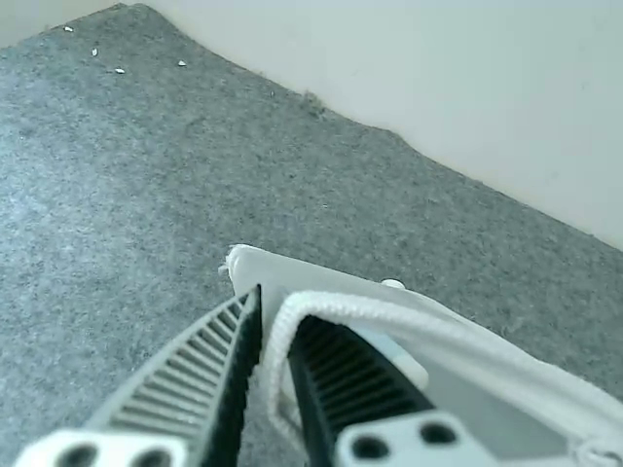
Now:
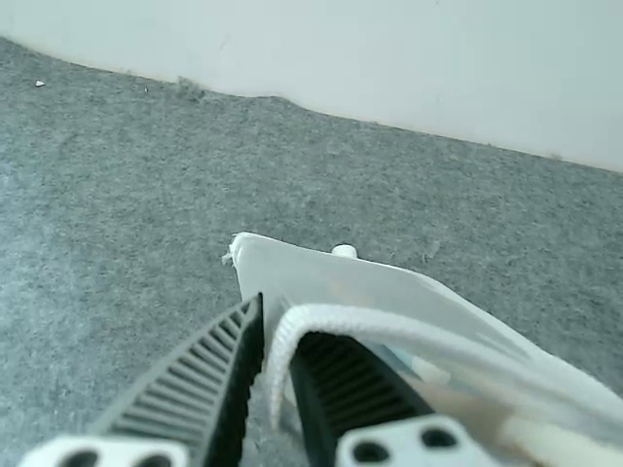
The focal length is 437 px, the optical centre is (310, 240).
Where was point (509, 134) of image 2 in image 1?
[613, 231]
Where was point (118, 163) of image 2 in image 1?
[234, 155]
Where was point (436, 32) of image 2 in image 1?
[571, 114]
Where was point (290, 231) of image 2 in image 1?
[377, 264]
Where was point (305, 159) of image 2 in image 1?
[406, 198]
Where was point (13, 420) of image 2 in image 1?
[93, 365]
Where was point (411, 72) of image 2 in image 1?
[532, 144]
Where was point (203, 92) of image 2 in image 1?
[324, 110]
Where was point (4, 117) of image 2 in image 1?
[144, 84]
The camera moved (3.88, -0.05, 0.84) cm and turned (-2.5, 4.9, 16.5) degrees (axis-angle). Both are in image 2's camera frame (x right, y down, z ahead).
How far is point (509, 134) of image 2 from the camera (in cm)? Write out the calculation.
Match in image 1: (613, 231)
Lens distortion: small
With the camera's turn undone = (613, 231) rotated by (2.5, -4.9, -16.5) degrees = (546, 136)
Shift in x = 546 − 509 = 37 px
Pixels from centre = 546 − 310 = 236 px
Depth = (focal length × move right − pixels from centre × move ahead) ÷ shift = (437 × 3.88 − 236 × 0.84) ÷ 37 = (1695.56 − 198.24) ÷ 37 = 1497.32 ÷ 37 = 40.5 cm
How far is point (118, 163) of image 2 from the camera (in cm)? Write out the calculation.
Match in image 1: (234, 155)
Lens distortion: small
With the camera's turn undone = (234, 155) rotated by (2.5, -4.9, -16.5) degrees = (170, 165)
Shift in x = 170 − 118 = 52 px
Pixels from centre = 170 − 310 = -140 px
Depth = (focal length × move right − pixels from centre × move ahead) ÷ shift = (437 × 3.88 − (-140) × 0.84) ÷ 52 = (1695.56 − (-117.6)) ÷ 52 = 1813.16 ÷ 52 = 34.9 cm
